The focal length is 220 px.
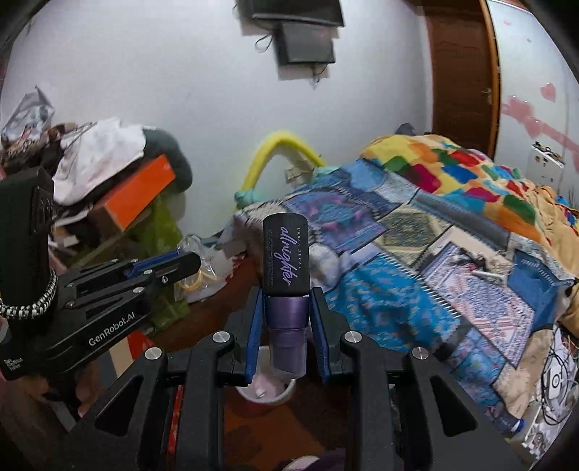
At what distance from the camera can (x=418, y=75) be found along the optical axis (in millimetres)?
1705

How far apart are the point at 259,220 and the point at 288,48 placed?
104.7 cm

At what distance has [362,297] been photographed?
1.362 ft

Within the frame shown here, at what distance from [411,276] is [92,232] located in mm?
856

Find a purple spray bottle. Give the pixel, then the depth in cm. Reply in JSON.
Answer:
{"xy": [287, 286], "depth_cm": 10.7}

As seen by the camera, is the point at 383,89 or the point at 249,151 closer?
the point at 249,151

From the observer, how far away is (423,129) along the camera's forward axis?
221.8 centimetres

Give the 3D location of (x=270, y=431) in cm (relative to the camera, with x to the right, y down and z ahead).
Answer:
(-3.9, 64.7, 54.8)

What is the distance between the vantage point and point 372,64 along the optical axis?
4.367 ft

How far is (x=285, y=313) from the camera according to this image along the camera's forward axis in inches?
4.13

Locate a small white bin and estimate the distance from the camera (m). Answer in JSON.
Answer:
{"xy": [266, 393], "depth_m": 0.645}

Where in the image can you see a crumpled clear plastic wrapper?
[209, 266]

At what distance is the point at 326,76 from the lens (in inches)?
47.21

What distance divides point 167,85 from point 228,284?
1.049 metres

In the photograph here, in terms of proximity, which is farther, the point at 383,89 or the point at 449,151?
the point at 383,89

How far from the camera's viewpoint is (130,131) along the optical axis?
55.0cm

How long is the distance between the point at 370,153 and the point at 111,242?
104.0 cm

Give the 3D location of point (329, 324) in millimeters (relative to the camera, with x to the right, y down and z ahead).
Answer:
(19, 34, 86)

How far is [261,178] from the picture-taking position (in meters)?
1.318

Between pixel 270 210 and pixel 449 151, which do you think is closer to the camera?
pixel 270 210
